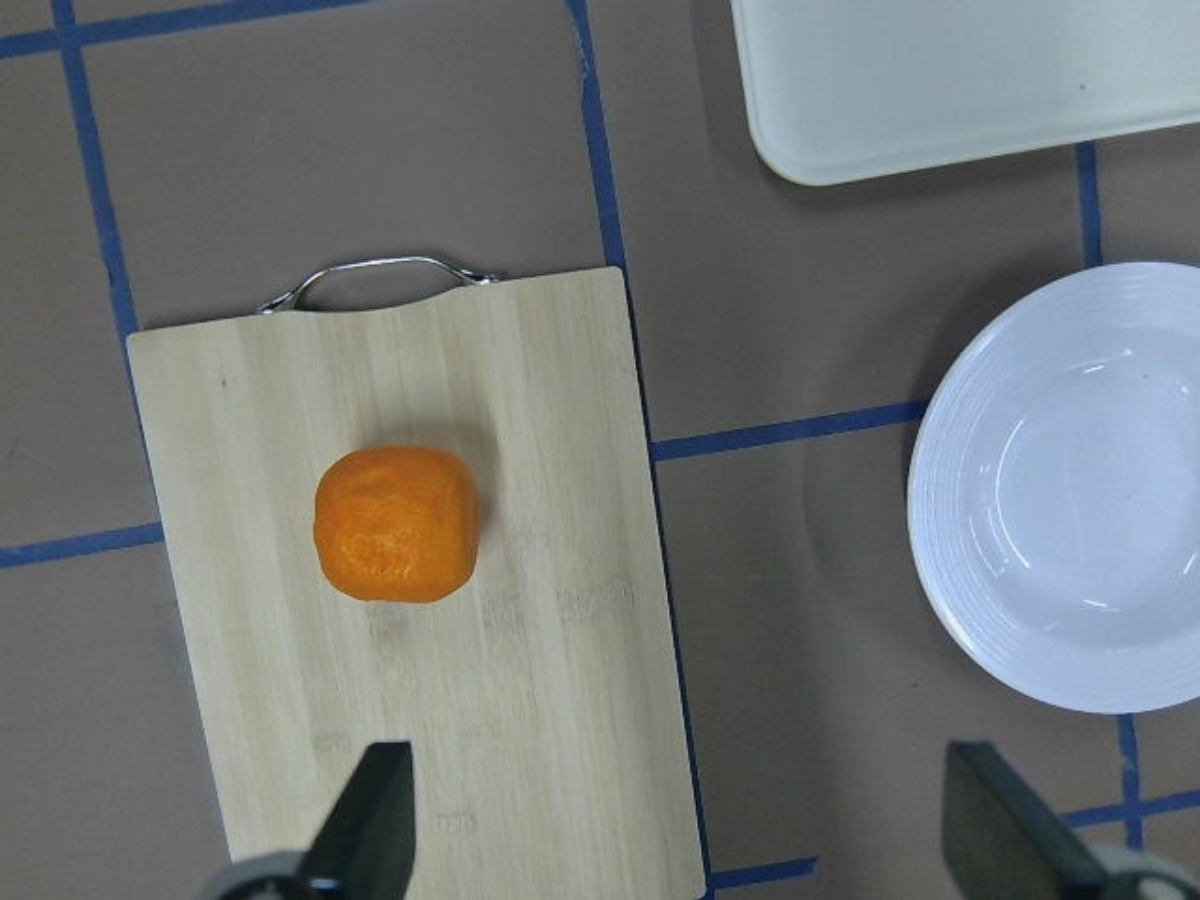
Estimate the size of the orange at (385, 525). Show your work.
True span ≈ 7.0 cm
Edges: (314, 525), (479, 525)
Span in pixels = 479 − 314 = 165 px
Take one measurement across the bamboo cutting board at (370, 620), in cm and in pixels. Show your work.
True span ≈ 24.1 cm
Edges: (188, 646), (662, 581)
Span in pixels = √((662 − 188)² + (646 − 581)²) = 478 px
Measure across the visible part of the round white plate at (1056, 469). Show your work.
True span ≈ 20.9 cm
Edges: (1053, 284), (1053, 702)
Span in pixels = 702 − 284 = 418 px
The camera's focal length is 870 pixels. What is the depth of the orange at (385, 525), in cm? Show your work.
Distance from the camera = focal length × true span ÷ span in pixels = 870 × 7.0 ÷ 165 = 36.9 cm
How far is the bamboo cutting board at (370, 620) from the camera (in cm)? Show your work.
Distance from the camera = focal length × true span ÷ span in pixels = 870 × 24.1 ÷ 478 = 43.9 cm
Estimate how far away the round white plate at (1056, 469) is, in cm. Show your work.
Distance from the camera = focal length × true span ÷ span in pixels = 870 × 20.9 ÷ 418 = 43.5 cm
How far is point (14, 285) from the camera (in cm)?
42.6
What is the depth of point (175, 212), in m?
0.425
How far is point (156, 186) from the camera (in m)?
0.423
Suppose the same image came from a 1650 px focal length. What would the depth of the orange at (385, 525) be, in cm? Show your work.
Distance from the camera = focal length × true span ÷ span in pixels = 1650 × 7.0 ÷ 165 = 70.0 cm
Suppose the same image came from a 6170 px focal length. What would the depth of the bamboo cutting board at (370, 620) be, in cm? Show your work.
Distance from the camera = focal length × true span ÷ span in pixels = 6170 × 24.1 ÷ 478 = 311.1 cm
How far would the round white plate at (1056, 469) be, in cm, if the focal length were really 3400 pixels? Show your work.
Distance from the camera = focal length × true span ÷ span in pixels = 3400 × 20.9 ÷ 418 = 170.0 cm
